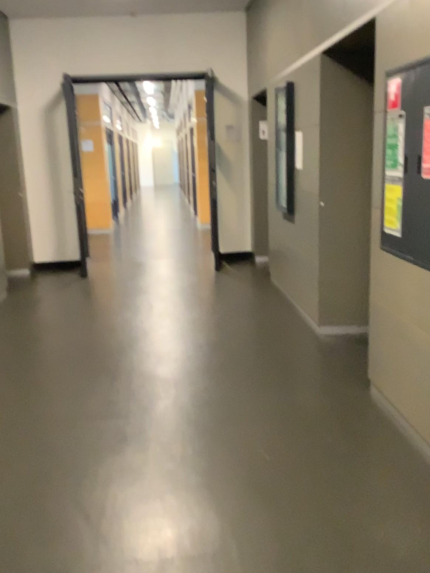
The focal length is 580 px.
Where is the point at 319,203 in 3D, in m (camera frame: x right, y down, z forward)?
(0.79, -0.62, 4.36)

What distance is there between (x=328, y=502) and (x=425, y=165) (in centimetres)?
149

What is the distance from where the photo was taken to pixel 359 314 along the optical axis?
4.48m

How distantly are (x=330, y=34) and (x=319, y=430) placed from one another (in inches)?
94.4

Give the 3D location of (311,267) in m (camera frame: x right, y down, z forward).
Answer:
(0.76, -0.15, 4.55)

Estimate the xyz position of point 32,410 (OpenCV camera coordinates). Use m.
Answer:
(-1.07, 0.73, 3.38)

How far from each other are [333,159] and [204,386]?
1919mm

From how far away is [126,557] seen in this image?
7.00 ft

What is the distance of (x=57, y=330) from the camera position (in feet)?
16.2

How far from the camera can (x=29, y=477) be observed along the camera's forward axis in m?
2.67

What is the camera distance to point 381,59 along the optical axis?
300cm

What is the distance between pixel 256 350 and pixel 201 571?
91.9 inches

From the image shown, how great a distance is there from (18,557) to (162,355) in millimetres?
2201

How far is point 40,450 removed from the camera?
2.92m

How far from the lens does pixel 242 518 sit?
7.64ft

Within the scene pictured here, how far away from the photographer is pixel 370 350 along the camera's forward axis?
345 cm

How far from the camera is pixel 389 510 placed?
2.35 meters

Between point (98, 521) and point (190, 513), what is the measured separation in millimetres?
369
